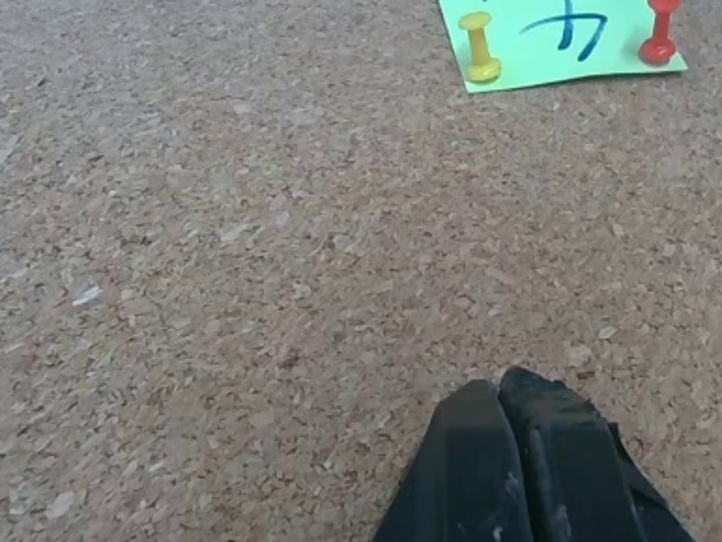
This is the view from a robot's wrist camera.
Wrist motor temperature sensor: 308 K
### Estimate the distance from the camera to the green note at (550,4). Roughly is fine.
7 inches

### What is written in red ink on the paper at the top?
The writing on the paper is dark blue, not red, and only part of it is in view.

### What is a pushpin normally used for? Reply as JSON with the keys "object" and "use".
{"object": "pushpin", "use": "fastening paper or notes to a board"}

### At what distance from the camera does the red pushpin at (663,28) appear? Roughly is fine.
6 inches

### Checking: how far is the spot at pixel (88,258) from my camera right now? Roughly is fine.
5 inches

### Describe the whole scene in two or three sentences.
A speckled brown cork surface fills most of the view. At the top edge, a light green piece of paper with dark blue handwriting is held by a yellow pushpin and a red pushpin. The dark fingers of a gripper reach in from the bottom, with nothing visibly held between them.

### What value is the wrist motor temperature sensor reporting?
The wrist motor temperature sensor is reporting 308 K.

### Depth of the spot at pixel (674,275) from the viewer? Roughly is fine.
5 inches

